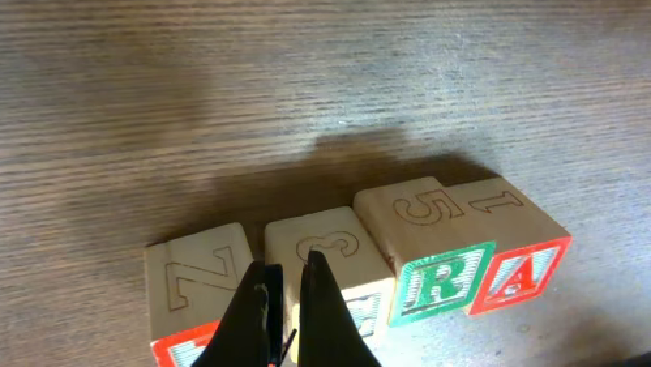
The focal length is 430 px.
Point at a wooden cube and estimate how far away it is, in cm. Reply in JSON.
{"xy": [436, 248], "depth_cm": 11.7}
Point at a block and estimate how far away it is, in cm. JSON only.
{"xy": [195, 264], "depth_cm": 11.8}
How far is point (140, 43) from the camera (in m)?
0.094
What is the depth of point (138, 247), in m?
0.124
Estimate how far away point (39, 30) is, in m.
0.086
